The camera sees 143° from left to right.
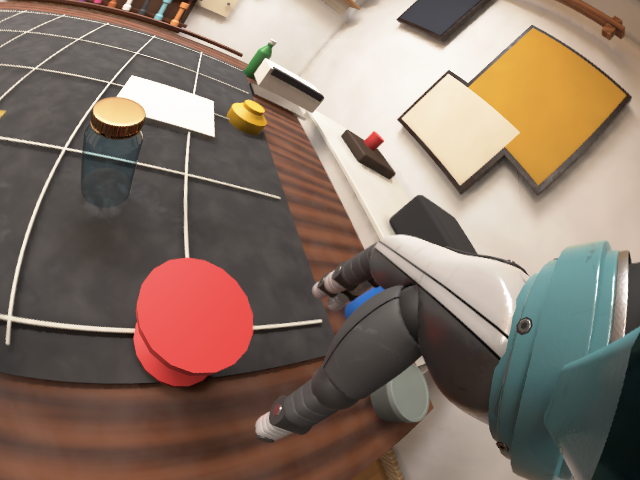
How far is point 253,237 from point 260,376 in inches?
7.92

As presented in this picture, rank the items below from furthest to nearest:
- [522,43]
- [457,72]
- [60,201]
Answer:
1. [457,72]
2. [522,43]
3. [60,201]

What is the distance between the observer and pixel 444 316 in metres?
0.061

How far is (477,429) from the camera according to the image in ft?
2.712

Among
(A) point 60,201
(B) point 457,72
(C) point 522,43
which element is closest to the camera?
(A) point 60,201

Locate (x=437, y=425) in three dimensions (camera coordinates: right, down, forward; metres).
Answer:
(0.604, 0.954, 0.979)

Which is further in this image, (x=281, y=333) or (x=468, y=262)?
(x=281, y=333)

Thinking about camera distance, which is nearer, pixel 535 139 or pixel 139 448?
pixel 139 448

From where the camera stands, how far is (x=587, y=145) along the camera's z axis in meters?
0.588

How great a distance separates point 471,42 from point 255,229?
5.541 ft

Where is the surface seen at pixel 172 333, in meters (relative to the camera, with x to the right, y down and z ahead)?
(-0.097, 0.061, 0.141)

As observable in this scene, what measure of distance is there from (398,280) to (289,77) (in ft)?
2.743

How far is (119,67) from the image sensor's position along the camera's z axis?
37.6 centimetres

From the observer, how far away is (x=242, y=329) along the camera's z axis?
7.02 inches

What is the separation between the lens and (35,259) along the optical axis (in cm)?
14.2

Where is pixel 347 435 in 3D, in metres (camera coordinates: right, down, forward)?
(0.036, 0.258, 0.269)

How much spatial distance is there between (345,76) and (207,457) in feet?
7.489

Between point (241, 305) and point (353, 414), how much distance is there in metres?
0.244

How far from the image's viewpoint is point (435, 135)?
1.150 m

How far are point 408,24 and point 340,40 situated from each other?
2.778 ft

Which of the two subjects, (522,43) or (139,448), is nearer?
(139,448)

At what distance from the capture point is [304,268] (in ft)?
1.345

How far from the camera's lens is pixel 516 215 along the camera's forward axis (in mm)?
895
